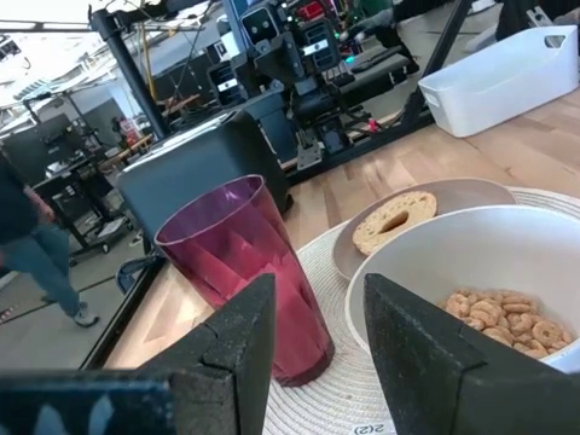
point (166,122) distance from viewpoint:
1.27 m
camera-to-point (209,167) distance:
0.59 m
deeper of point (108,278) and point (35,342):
point (108,278)
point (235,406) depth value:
0.06 m
